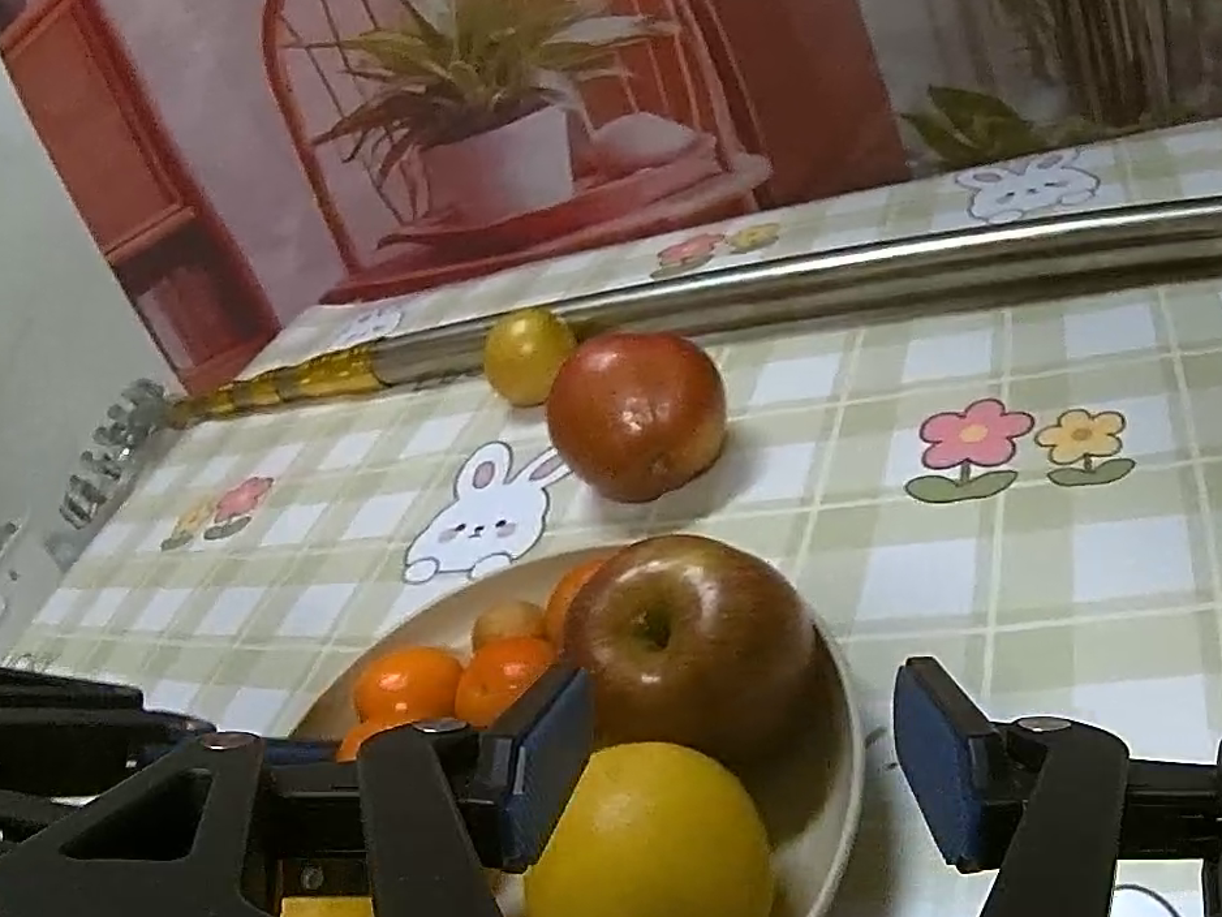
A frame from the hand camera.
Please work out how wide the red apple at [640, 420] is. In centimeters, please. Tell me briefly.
Somewhere near 7.0 cm.
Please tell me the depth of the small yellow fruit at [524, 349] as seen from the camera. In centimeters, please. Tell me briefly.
Looks like 45.4 cm.
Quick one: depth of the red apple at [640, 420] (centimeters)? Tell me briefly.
35.5 cm from the camera.
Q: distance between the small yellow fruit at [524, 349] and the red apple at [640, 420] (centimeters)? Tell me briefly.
About 12.5 cm, straight-line.
